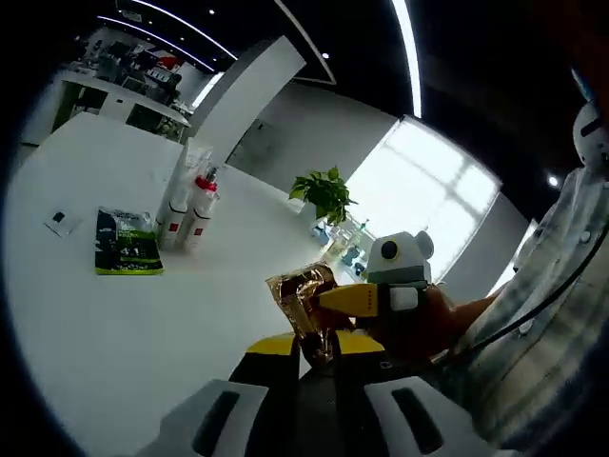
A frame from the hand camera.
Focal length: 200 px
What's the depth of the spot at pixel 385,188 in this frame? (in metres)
2.41 metres
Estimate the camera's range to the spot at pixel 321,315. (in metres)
0.13 metres
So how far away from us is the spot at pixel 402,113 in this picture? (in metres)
2.31 metres
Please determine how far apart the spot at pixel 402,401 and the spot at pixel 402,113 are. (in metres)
3.23 metres
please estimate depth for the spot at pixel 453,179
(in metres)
2.07 metres
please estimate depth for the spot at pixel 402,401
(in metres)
0.05 metres
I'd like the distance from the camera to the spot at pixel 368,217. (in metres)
2.48 metres
